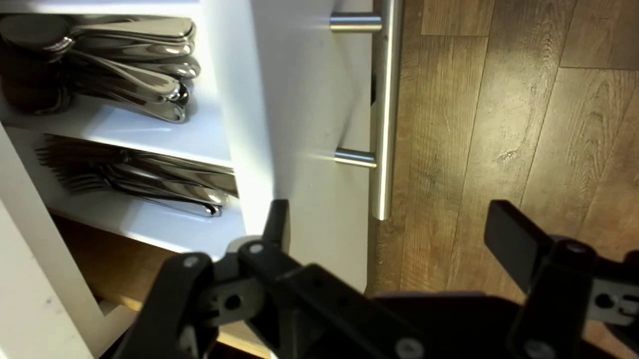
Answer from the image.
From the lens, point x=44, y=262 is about 0.265 m away.
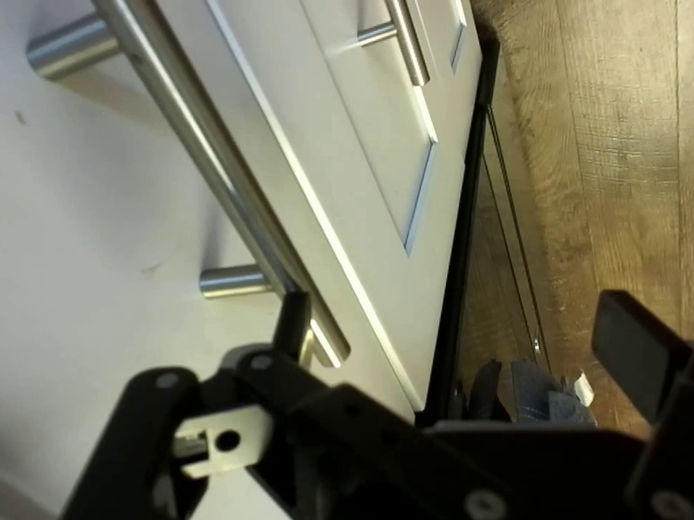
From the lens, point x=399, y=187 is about 0.360 m away.
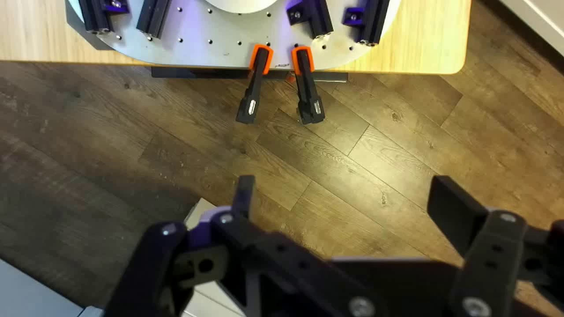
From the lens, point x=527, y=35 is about 1.264 m away.
